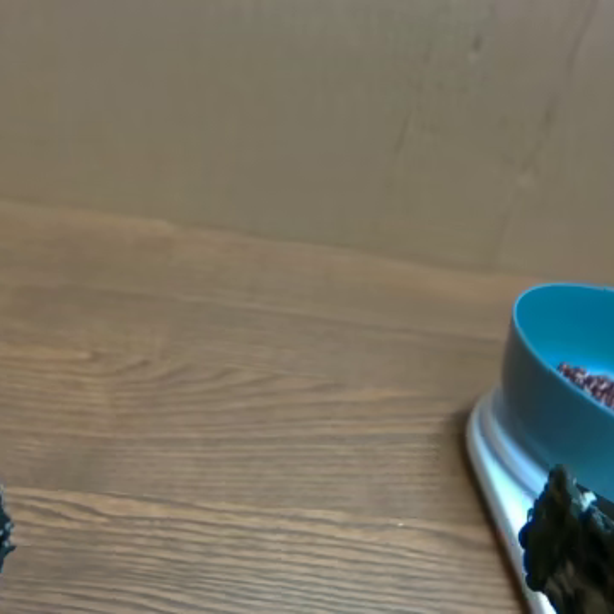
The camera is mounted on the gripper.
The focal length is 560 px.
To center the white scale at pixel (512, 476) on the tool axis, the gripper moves 135 mm to the right and 155 mm down.
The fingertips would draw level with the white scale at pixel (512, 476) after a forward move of 172 mm.
